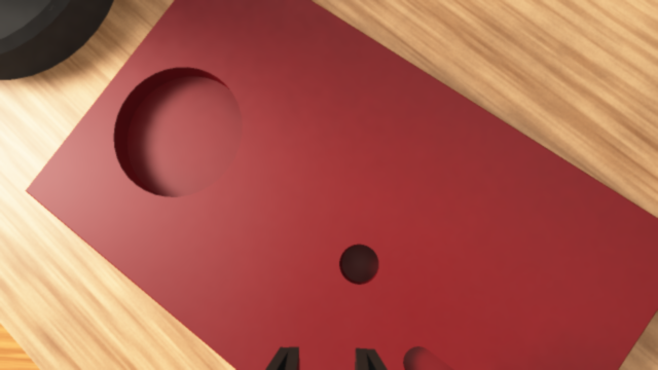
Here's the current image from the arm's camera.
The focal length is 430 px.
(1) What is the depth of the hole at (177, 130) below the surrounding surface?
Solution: 0.008 m
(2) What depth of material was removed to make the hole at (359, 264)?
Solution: 0.011 m
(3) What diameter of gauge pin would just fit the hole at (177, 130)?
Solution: 0.043 m
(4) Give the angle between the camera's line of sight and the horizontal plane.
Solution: 79°
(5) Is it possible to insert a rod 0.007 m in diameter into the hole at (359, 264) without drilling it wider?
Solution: yes
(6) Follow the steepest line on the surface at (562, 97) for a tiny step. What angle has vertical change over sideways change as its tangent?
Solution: 0°
